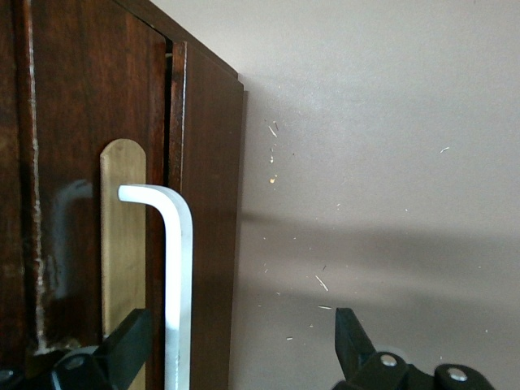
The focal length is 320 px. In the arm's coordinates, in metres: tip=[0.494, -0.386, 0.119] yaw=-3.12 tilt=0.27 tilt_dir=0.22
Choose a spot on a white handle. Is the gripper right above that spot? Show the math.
White handle: at (172, 206)
Spot straight below the gripper: (288, 247)
Offset right in the image ≈ -0.023 m
Offset up in the image ≈ 0.062 m
Image right, in the arm's axes = (cos(yaw), sin(yaw)) = (cos(-3.12), sin(-3.12)) = (-1.000, -0.022)
Image up, in the arm's axes = (-sin(yaw), cos(yaw)) = (0.022, -1.000)
Move = offset right × image right + offset up × image up = -0.023 × (-1.000, -0.022) + 0.062 × (0.022, -1.000) = (0.024, -0.061) m
New position = tip + move = (0.494, -0.386) + (0.024, -0.061) = (0.518, -0.447) m
Length of the move = √(0.024² + (-0.061)²) = 0.066 m
Lined up (within 0.02 m)? 0.066 ≥ 0.02, so no
